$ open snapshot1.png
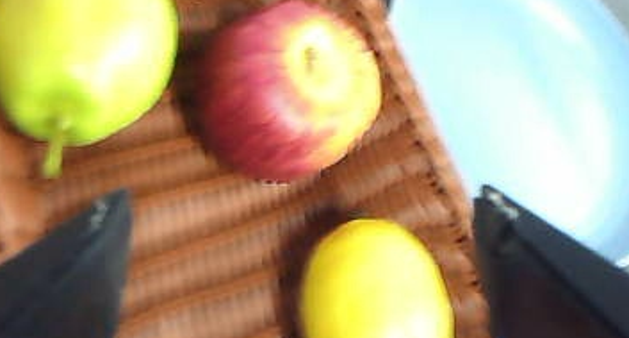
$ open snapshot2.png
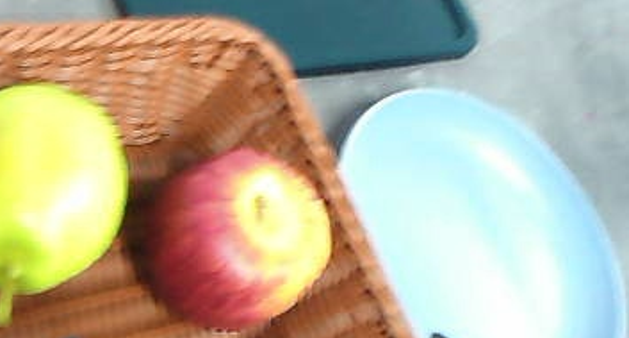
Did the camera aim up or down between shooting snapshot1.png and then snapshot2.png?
up
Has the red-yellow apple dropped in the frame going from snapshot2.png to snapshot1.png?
no
